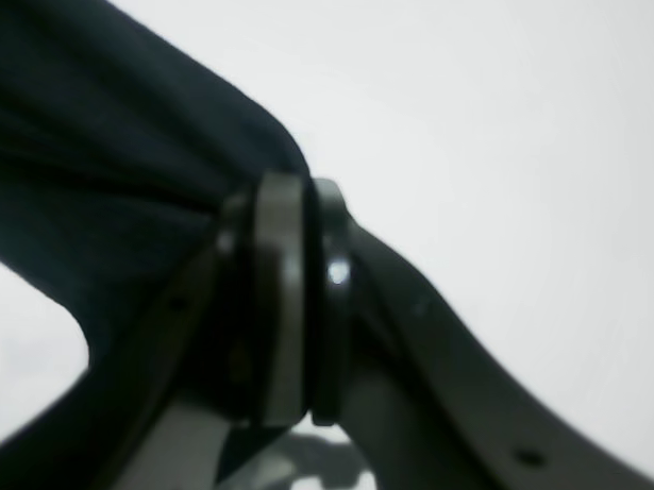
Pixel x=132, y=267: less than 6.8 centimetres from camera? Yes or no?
no
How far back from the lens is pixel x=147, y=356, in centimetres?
Its depth is about 7.3 centimetres.
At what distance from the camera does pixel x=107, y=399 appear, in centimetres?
It's roughly 6.4 centimetres from the lens.
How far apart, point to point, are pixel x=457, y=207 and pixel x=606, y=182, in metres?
The distance is about 0.093 metres.
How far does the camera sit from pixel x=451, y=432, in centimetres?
Depth: 6.3 centimetres.
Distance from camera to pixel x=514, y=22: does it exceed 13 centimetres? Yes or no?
yes
